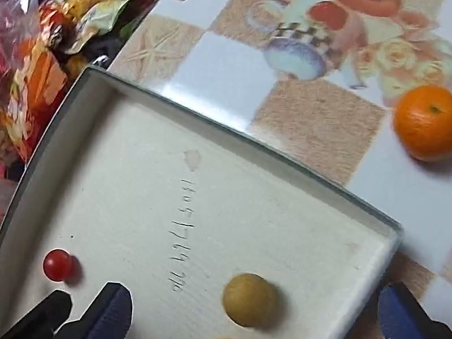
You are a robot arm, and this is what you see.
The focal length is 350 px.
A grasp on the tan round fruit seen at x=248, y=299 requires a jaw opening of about 25 millimeters.
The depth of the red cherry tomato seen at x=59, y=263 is 194 millimeters.
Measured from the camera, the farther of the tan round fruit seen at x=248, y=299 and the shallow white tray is the shallow white tray.
